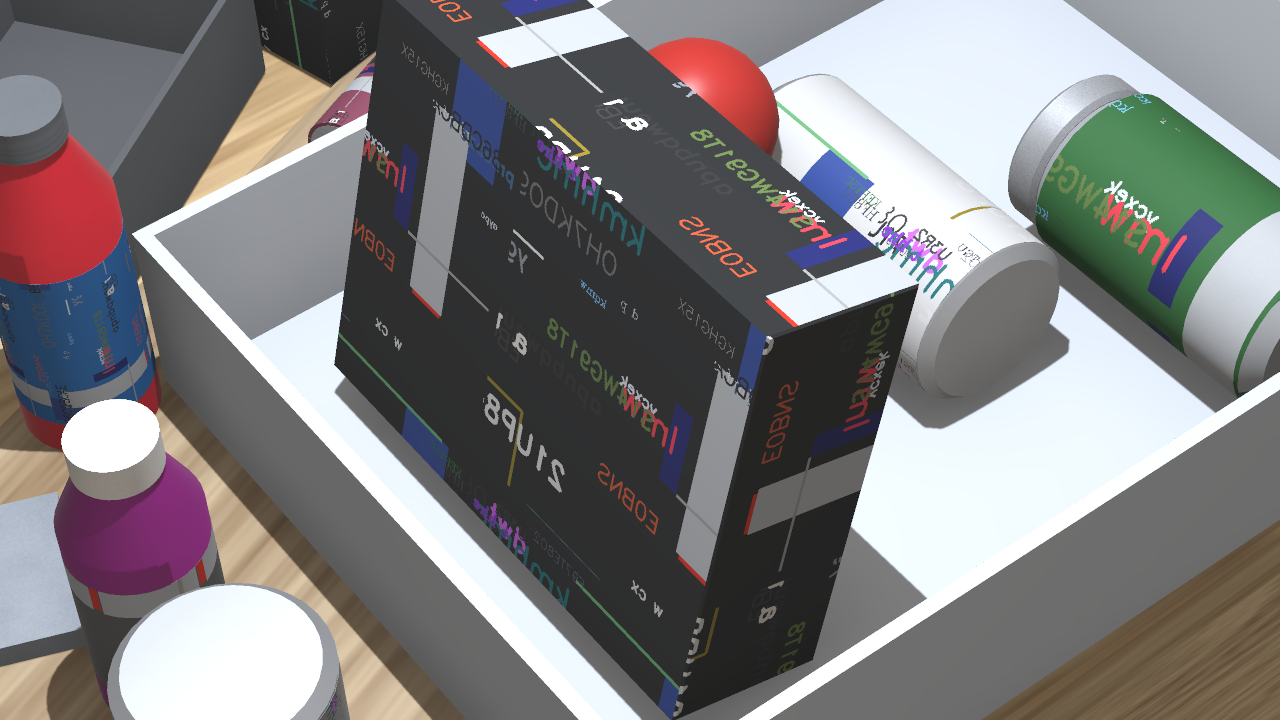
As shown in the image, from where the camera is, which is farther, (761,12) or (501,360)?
(761,12)

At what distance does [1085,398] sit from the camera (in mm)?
1059

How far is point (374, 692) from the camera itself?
0.985m

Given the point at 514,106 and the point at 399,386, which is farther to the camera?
the point at 399,386

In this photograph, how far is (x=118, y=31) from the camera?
1208 mm

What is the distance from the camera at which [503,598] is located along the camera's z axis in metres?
1.007

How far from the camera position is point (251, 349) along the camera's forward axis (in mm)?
991

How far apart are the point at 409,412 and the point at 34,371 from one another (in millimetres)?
132

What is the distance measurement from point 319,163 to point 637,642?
225 millimetres

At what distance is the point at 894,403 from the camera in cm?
106.0

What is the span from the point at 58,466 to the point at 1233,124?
0.466 m

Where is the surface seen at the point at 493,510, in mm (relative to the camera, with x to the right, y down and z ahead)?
(-50, 51, 1002)

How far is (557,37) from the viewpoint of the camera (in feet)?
3.155

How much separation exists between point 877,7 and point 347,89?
8.75 inches

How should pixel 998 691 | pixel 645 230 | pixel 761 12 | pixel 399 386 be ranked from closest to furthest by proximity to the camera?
pixel 645 230 → pixel 998 691 → pixel 399 386 → pixel 761 12

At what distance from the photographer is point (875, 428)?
0.920 meters

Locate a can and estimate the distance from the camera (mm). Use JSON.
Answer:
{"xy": [926, 233], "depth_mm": 1027}

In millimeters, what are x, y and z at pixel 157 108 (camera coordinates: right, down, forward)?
(-180, -94, 1108)
